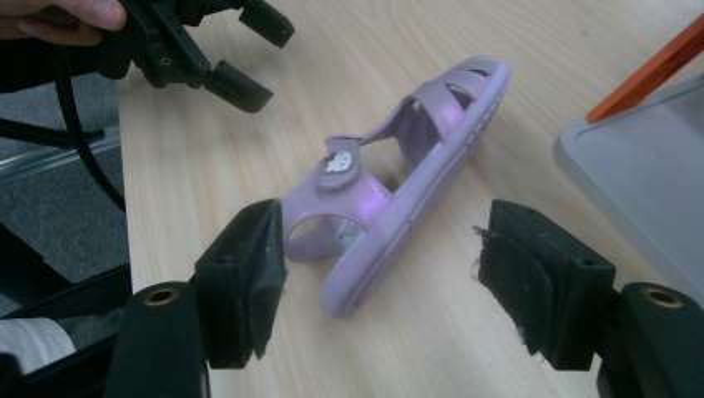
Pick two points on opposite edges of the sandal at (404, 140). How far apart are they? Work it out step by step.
Actual size ≈ 14.2 cm
Endpoints: (317, 260), (463, 62)
Size in pixels = sqrt((463 - 317)^2 + (260 - 62)^2) = 246 px
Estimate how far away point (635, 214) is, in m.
0.210
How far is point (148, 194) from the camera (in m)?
0.251
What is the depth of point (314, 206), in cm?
16.7
